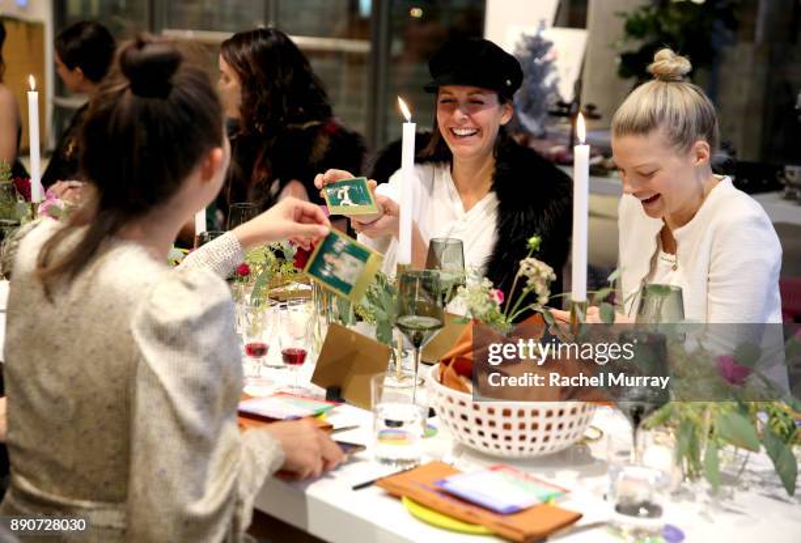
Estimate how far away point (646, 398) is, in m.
1.67
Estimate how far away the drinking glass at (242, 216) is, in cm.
269.3
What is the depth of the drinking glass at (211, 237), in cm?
245.7
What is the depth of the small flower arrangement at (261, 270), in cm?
237.3
